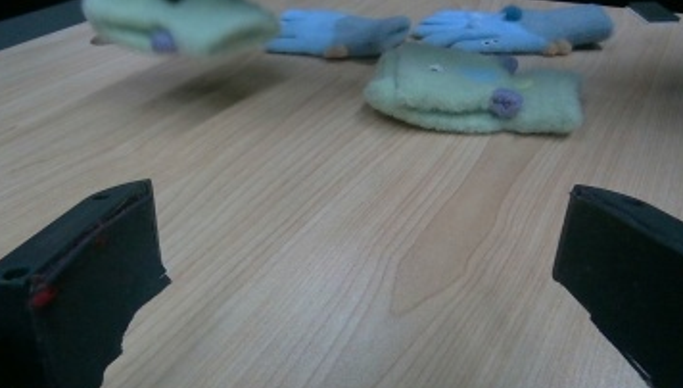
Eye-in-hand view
The surface at column 173, row 108 to the surface at column 18, row 58, how far? [centimetres] Leave out the unit. 23.0
Estimate depth: the surface at column 572, row 106. [centimetres] Leave out the unit. 22.1
What's the camera depth reading for the surface at column 233, row 139? [centimetres] Leave out the unit. 24.1
Depth of the surface at column 612, row 252 from the viewer? [centimetres] Leave out the unit. 8.1
Which one is closer to the lens, the surface at column 18, row 58 or the surface at column 459, row 337, in this image? surface at column 459, row 337
What is the distance between the camera and the surface at column 173, row 108? [centimetres] Leave out the unit. 27.5
